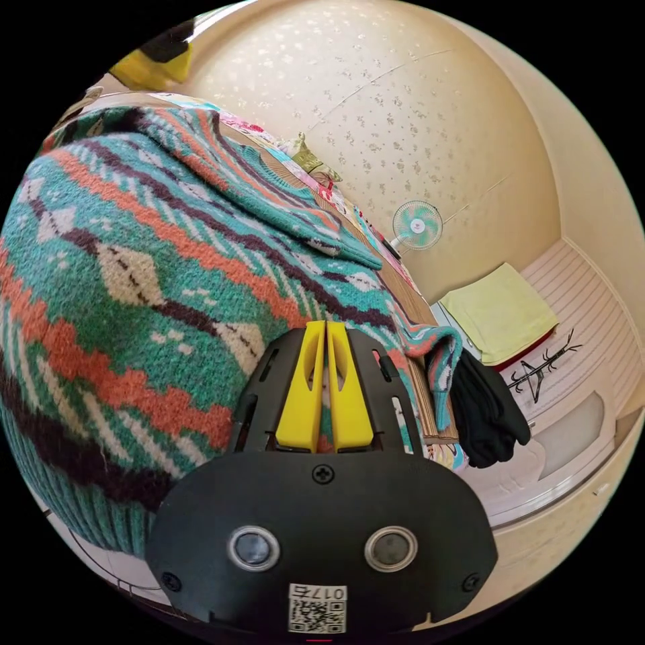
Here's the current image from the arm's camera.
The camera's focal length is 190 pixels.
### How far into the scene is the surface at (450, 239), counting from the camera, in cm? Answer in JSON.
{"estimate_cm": 183.7}

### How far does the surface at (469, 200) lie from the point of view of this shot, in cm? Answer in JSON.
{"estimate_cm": 143.3}

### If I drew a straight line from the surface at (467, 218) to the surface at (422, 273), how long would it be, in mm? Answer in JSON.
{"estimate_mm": 937}

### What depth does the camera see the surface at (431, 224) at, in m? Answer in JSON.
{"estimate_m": 1.380}

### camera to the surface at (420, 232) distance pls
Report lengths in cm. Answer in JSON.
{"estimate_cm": 147.4}

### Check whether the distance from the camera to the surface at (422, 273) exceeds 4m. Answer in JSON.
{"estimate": false}

